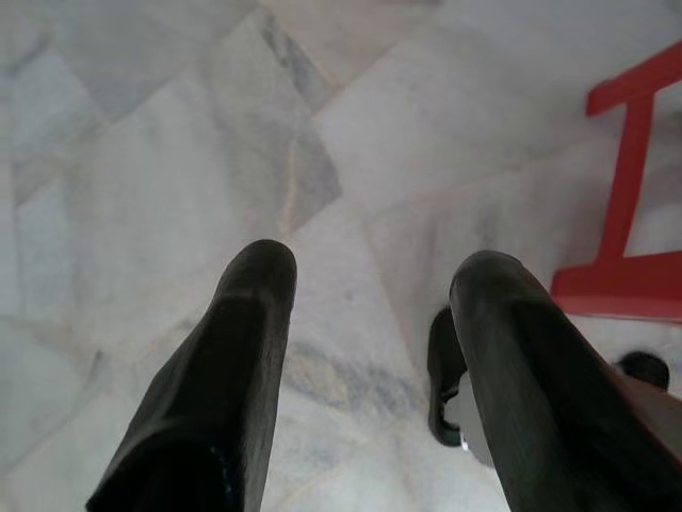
### What distance is there between the red stool leg at pixel 629,191 and the point at 463,104 in millimeters?
262

### From the camera, how far is the red stool leg at pixel 629,191 in millimeters?
508

### is the point at 484,484 closer than 370 mm to the camera
Write 1 for yes and 0 for no.
0

### How far does the point at 516,210 lie from the point of view of this shot in millimeters?
637

### Next, the distance between the point at 516,210 and the point at 378,205. In millimeters, please.
204

### Give me the range from the camera to the point at 506,240. In millimeters, please.
638

